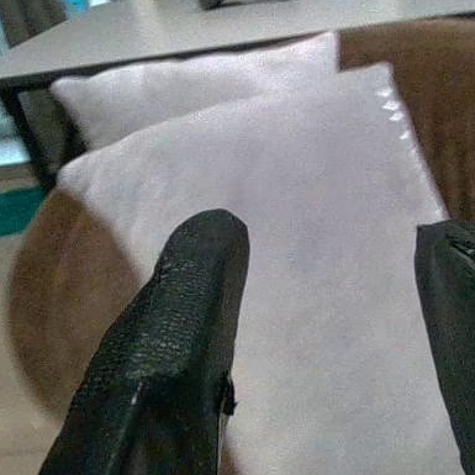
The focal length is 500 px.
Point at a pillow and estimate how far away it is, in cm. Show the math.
Location: (112, 104)
Opposite edges: (70, 115), (337, 61)
Size in the image = sqrt((337 - 70)^2 + (115 - 61)^2) = 272 px
Actual size: about 26.1 cm
Depth = focal length * actual size / size in the image = 500 * 26.1 / 272 = 48.0 cm
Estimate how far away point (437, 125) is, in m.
0.576
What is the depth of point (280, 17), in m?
0.808
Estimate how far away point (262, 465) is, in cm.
34.3
